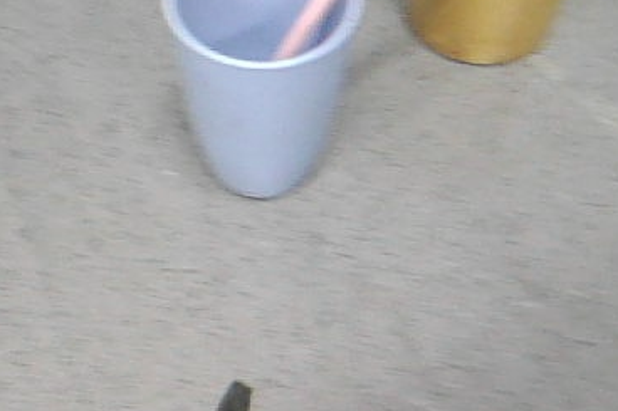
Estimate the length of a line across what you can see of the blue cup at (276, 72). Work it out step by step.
Physical span ≈ 6.7 cm
Opposite edges: (182, 72), (345, 72)
Apparent span = 345 - 182 = 163 px
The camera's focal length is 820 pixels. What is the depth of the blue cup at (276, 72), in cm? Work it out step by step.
Depth = focal length * physical span / apparent span = 820 * 6.7 / 163 = 33.7 cm
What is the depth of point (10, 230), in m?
0.41
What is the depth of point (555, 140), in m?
0.43
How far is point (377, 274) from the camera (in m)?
0.39
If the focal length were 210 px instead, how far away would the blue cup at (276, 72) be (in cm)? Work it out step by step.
Depth = focal length * physical span / apparent span = 210 * 6.7 / 163 = 8.6 cm
